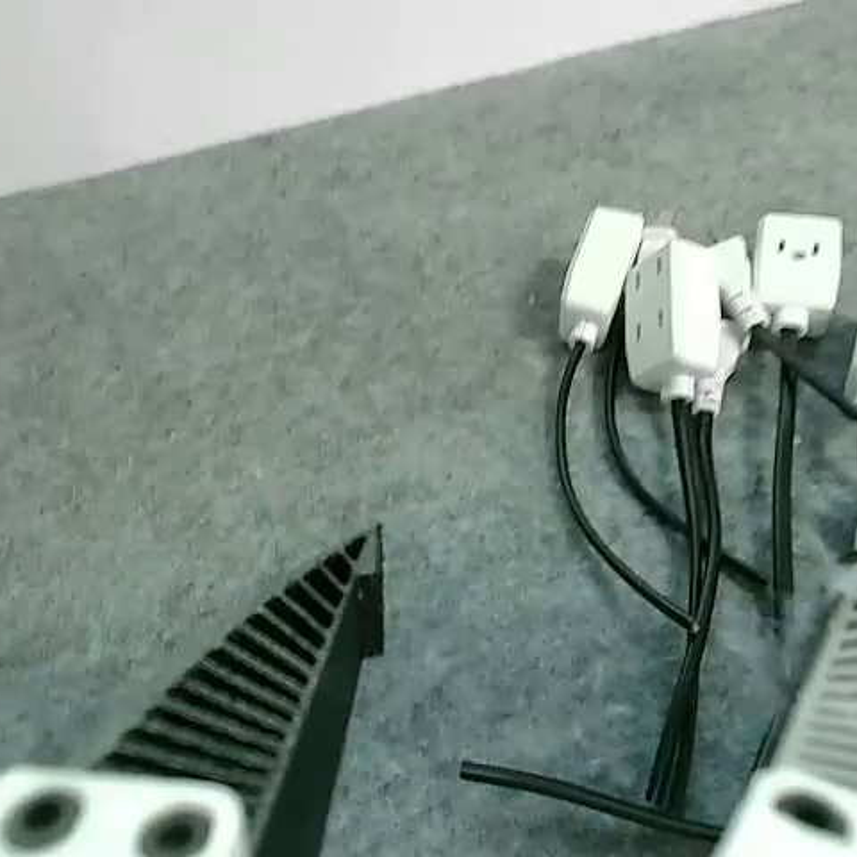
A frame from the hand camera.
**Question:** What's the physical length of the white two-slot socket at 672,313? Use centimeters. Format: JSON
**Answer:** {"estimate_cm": 5.5}

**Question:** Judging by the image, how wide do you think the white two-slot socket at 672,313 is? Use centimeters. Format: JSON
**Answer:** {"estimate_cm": 3.2}

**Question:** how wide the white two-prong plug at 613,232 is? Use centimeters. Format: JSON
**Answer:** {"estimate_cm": 1.9}

